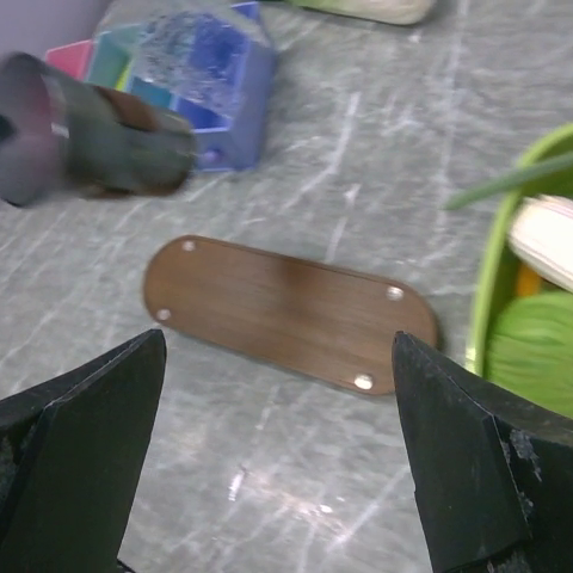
The lateral shift required before the jaws line up with the blue box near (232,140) is 2.4 inches left.
The lateral shift required before the jaws line up with the lime-green vegetable basket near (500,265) is 6.1 inches right.
The remaining forward travel before the fingers are even with the blue box is 13.4 inches.
Moving straight along its axis, the tool tip reaches the level of the lime-green vegetable basket after 5.8 inches.
